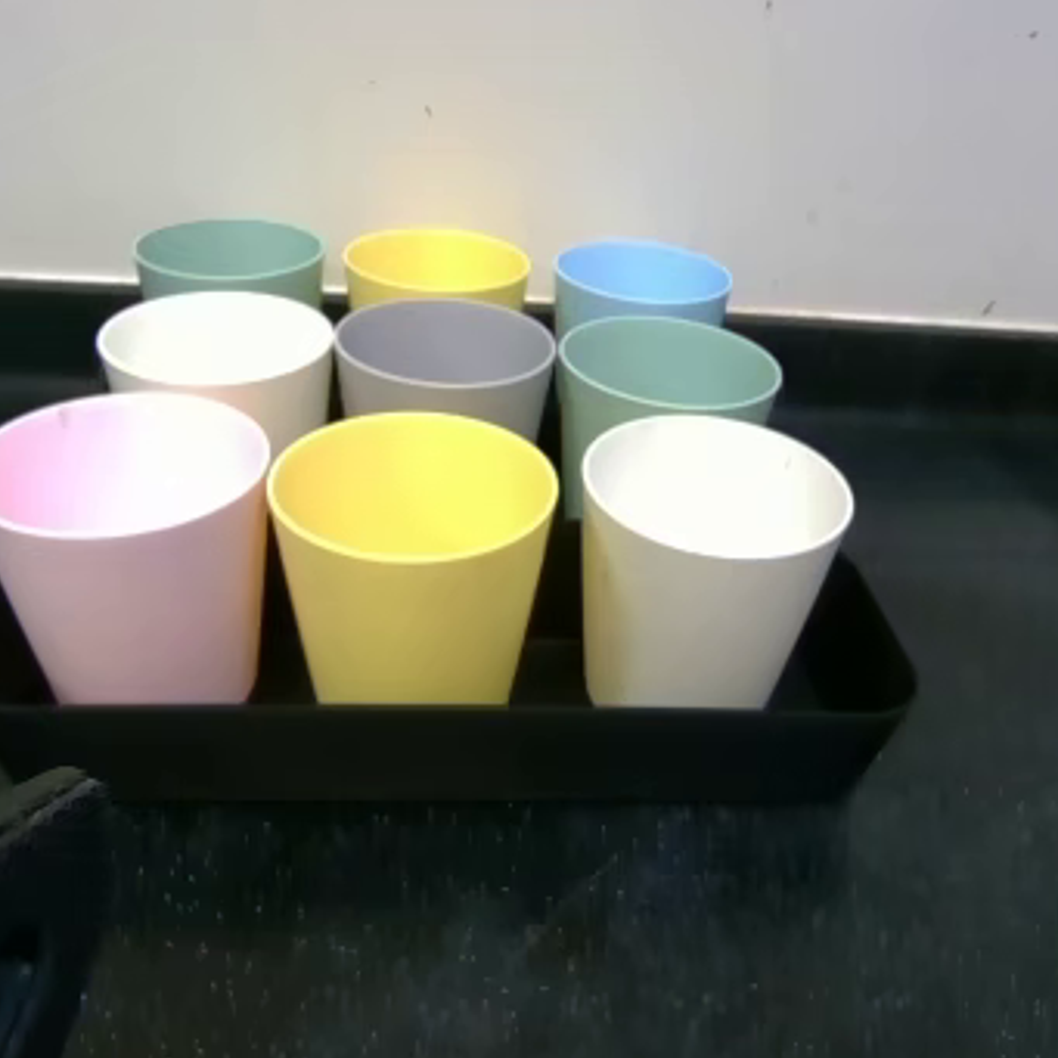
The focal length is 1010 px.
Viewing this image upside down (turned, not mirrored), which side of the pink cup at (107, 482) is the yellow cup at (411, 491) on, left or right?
Left.
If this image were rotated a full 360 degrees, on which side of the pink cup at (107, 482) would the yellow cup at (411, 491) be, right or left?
Right.
